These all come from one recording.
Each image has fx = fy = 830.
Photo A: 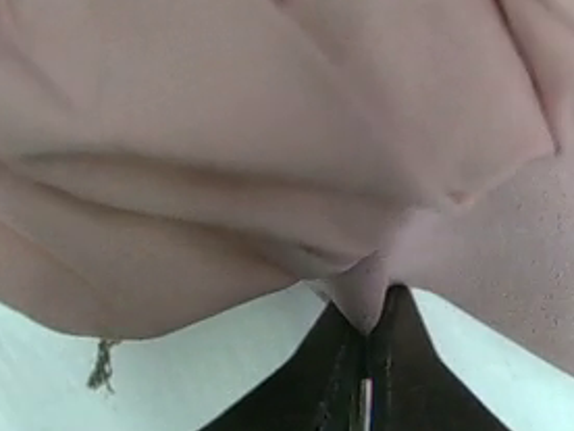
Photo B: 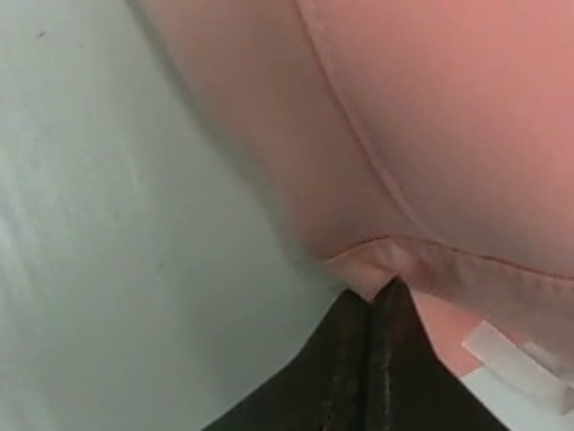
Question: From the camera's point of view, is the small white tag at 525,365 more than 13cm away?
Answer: yes

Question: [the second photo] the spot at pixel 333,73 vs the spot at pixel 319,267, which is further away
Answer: the spot at pixel 319,267

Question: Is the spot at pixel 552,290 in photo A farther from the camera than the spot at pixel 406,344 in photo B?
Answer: yes

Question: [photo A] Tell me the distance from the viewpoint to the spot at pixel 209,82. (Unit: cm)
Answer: 13.5cm

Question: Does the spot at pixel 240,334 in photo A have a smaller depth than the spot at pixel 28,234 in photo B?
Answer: no

